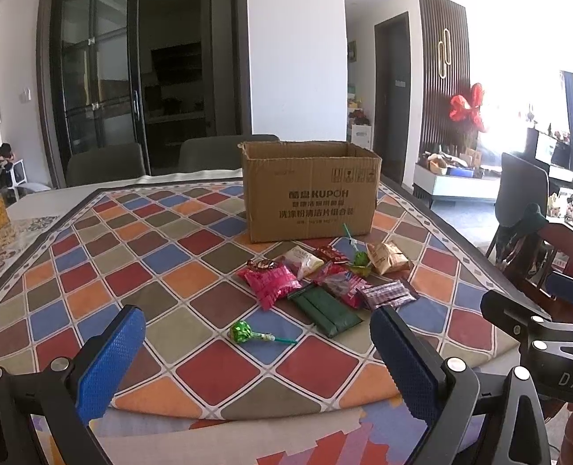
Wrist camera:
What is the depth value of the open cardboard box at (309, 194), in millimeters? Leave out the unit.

442

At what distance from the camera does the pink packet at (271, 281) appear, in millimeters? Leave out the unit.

342

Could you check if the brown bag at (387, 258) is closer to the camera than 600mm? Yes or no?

Yes

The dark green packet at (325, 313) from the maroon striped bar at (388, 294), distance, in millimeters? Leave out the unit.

93

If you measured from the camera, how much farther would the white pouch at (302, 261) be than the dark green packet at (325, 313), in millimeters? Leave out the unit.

69

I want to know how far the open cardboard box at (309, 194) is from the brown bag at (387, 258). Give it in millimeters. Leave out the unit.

162

